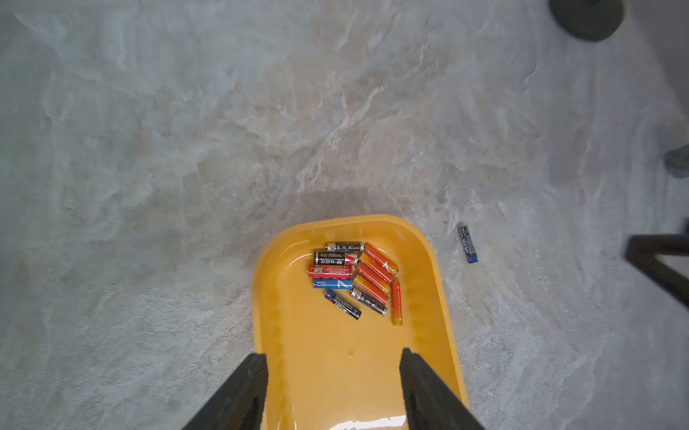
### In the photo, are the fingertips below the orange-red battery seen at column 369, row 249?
yes

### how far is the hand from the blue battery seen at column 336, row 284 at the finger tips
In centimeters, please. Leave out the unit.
16.1

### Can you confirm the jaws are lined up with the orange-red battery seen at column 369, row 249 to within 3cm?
no

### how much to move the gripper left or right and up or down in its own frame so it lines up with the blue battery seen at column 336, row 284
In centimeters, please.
left by 0.1 and down by 8.2

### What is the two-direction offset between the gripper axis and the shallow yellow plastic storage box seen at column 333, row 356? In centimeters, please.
left by 0.3 and down by 13.7

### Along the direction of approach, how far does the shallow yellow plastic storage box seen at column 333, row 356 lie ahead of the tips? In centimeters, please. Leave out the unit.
10.0

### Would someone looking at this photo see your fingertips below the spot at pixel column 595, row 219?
yes

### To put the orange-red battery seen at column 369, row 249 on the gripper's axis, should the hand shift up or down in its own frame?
down

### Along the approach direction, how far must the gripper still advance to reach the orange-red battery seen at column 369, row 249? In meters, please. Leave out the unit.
0.161

